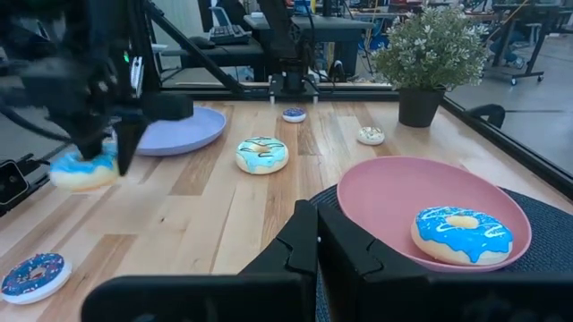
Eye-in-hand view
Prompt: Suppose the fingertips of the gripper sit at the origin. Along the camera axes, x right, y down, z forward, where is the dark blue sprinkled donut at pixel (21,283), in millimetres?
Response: (-235, 83, 133)

